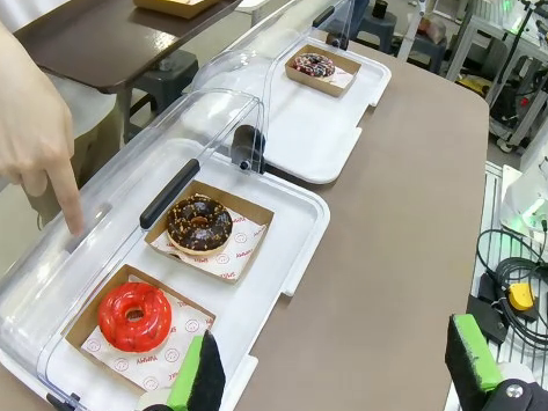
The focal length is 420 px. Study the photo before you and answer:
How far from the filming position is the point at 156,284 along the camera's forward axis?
1.733ft

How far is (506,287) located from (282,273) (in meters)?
0.52

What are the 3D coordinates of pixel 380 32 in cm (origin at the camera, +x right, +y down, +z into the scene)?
(66.4, -109.5, 245.0)

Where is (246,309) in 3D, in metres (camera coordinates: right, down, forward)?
(-0.037, 0.136, 0.538)

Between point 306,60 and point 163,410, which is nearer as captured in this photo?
point 163,410

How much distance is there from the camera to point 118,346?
1.491ft

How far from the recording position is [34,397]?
16.56 inches

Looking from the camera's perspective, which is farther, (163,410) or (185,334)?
(185,334)

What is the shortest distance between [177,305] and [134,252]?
0.10m

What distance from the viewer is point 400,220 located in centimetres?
68.2

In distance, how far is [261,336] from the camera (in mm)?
525

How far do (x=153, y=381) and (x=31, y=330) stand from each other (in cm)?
17.6

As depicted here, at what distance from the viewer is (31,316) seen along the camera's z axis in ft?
1.11

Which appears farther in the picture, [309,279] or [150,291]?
[309,279]

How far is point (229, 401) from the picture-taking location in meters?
0.45

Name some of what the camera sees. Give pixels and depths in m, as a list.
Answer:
- red donut [136,317]: 0.494 m

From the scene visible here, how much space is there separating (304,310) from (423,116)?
1.841 ft

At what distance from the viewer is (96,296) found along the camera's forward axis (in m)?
0.49
